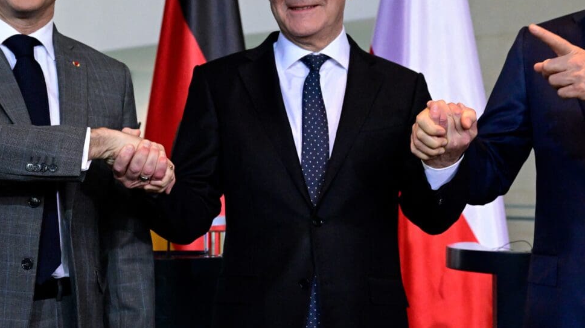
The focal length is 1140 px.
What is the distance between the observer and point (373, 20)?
8057 mm

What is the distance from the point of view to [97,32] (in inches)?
385

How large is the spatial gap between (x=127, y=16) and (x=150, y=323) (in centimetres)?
743

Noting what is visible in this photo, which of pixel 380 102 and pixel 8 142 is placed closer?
pixel 8 142

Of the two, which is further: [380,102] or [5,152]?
[380,102]

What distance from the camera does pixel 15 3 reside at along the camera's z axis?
230 cm

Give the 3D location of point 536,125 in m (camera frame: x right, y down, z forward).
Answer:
(0.47, -0.07, 2.23)

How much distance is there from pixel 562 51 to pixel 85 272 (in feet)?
3.28

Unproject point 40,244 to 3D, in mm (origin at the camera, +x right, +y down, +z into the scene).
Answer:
(-494, 158, 2238)

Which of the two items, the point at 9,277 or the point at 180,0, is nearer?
the point at 9,277

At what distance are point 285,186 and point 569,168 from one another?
0.60m

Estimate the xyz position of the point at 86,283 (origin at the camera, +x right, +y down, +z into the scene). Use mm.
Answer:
(-406, 235, 2246)

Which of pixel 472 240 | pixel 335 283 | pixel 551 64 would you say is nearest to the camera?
pixel 551 64

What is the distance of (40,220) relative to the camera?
2.21m

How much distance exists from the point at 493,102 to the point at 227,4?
2.46 metres

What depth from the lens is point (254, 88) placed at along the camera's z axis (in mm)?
2527

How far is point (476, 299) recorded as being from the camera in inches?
156

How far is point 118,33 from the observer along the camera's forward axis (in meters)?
9.60

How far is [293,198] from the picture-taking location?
7.95 ft

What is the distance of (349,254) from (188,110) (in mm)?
497

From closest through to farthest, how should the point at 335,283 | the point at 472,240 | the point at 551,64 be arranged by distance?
the point at 551,64
the point at 335,283
the point at 472,240

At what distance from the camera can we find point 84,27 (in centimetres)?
989

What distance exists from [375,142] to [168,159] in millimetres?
464
